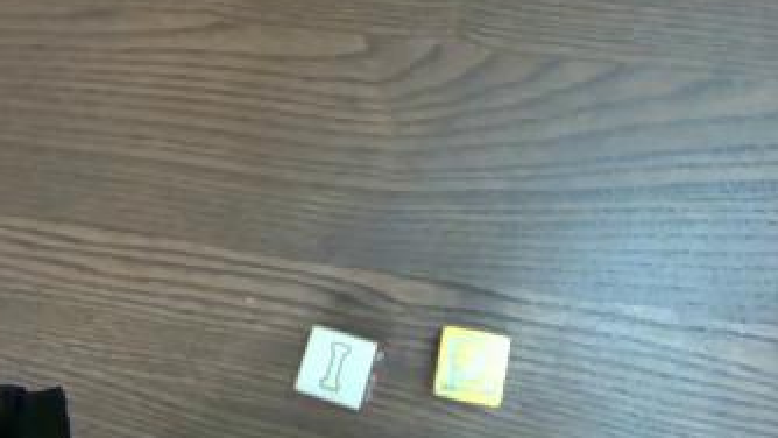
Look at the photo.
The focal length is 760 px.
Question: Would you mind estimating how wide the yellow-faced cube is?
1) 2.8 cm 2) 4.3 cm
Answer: 1

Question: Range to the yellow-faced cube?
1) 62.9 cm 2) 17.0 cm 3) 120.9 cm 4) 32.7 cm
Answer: 4

